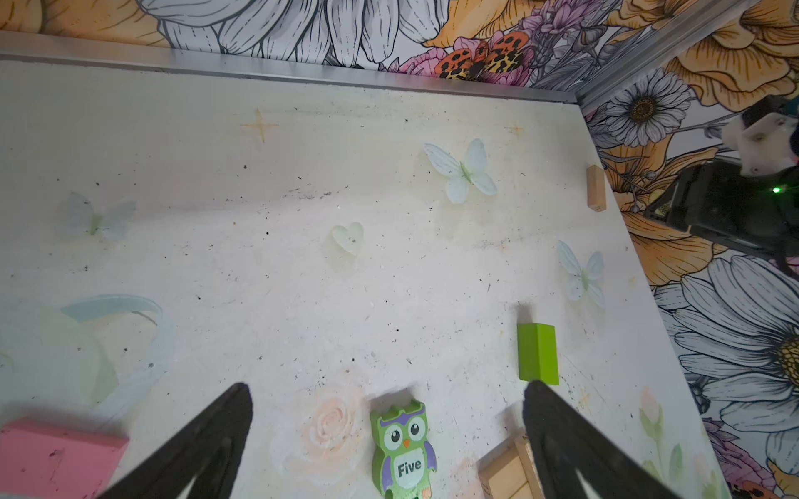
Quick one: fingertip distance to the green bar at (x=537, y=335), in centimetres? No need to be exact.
roughly 29 centimetres
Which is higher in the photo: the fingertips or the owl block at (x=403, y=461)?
the fingertips
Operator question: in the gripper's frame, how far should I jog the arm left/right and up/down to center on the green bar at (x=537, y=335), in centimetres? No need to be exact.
17 centimetres to the right and 15 centimetres down
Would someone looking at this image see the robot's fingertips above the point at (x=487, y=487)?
yes
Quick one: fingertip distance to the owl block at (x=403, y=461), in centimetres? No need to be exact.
roughly 19 centimetres
